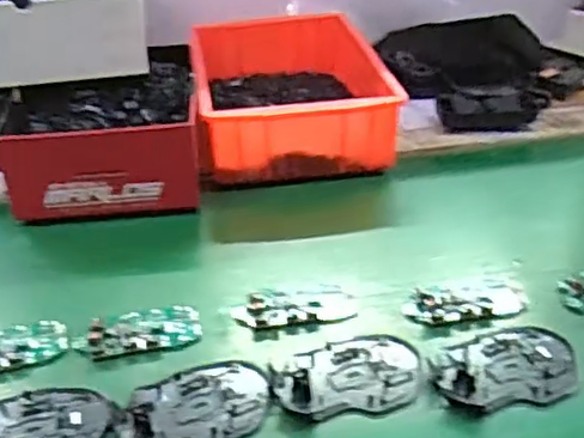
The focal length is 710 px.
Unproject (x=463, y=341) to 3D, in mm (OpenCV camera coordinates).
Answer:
(133, 96, 557)

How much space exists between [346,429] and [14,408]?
9.42 inches

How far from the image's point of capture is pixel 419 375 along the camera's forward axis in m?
0.52

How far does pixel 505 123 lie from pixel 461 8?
251 mm

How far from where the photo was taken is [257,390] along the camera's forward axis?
0.51 metres

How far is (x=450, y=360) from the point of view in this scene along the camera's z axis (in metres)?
0.54

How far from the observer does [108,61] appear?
2.512 feet

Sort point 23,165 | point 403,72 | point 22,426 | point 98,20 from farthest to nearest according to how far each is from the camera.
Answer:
point 403,72 → point 98,20 → point 23,165 → point 22,426

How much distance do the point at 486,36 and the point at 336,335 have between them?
56.8cm

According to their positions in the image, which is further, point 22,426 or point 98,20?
point 98,20

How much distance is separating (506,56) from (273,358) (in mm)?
593

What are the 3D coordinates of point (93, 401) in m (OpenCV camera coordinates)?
(-0.143, 0.132, 0.501)

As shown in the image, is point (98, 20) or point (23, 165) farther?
point (98, 20)

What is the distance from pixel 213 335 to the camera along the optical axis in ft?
1.87

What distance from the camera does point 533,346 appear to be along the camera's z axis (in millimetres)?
552

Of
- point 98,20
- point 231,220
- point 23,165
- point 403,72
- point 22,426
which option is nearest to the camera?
point 22,426

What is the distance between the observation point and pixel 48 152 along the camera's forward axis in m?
0.67

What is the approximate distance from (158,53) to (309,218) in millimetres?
264

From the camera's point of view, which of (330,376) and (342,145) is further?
(342,145)

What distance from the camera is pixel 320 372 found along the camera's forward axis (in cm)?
52.7

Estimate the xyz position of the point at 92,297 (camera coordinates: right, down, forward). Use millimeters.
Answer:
(-207, 81, 726)

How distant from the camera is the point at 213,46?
0.92 meters

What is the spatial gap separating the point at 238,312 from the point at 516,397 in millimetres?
224
